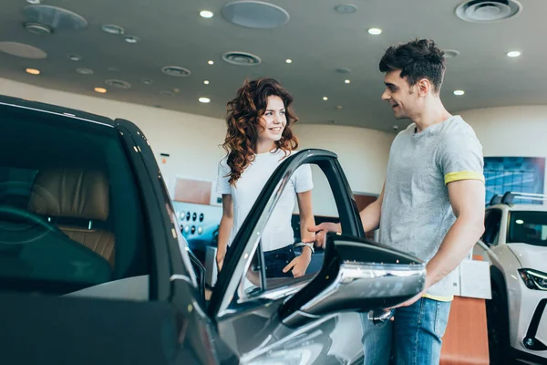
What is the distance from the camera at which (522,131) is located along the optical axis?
11695 millimetres

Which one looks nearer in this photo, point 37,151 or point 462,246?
point 37,151

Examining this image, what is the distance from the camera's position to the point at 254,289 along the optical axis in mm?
1011

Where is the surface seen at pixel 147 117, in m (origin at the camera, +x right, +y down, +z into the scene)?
(-3.75, -1.93, 15.23)

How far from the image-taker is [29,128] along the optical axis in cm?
117

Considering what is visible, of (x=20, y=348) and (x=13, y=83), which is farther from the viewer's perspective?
(x=13, y=83)

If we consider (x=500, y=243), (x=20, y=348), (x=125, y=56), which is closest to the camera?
(x=20, y=348)

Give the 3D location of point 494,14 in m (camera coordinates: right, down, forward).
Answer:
(2.99, -2.28, 6.95)

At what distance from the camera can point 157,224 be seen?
3.06ft

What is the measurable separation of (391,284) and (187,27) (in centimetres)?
810

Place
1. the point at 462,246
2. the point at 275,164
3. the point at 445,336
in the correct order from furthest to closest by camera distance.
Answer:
1. the point at 445,336
2. the point at 275,164
3. the point at 462,246

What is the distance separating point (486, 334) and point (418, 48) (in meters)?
2.38

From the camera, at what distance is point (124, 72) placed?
1136cm

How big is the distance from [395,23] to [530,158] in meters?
6.00

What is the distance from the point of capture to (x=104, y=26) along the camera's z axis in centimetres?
856

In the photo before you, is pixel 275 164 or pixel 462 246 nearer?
pixel 462 246

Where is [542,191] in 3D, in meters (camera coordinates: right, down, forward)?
(6.04, 0.19, 11.51)

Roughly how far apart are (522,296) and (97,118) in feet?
12.1

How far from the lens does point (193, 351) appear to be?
0.65 metres

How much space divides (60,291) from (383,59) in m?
1.49

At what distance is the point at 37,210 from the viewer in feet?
3.63

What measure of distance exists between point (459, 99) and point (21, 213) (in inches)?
465

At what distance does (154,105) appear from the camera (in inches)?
590
